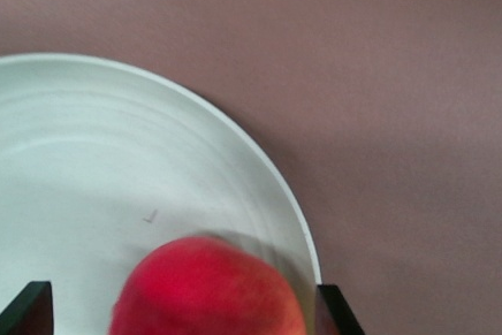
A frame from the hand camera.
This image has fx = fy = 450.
Could you estimate how far the plate at (17,188) is from the fingertips of the gripper? Round it. Tell me briefly. Distance is 10 cm.
Q: fingertip offset to the fruit at (207,326) in gripper frame? Round it. Tell me briefly. Go 1 cm right, 1 cm down and 1 cm back.
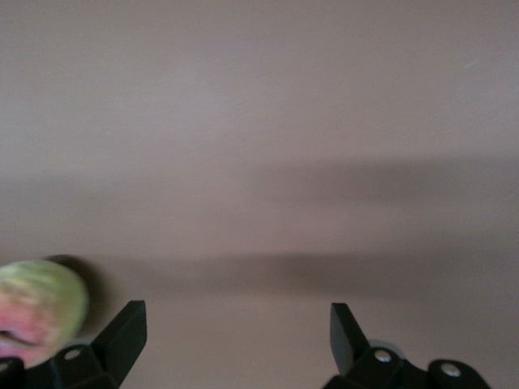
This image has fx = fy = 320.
Could you estimate how far the peach at (36,312) is from the fingertips of the gripper? Round it. Tell me briefly. Distance is 17 cm.
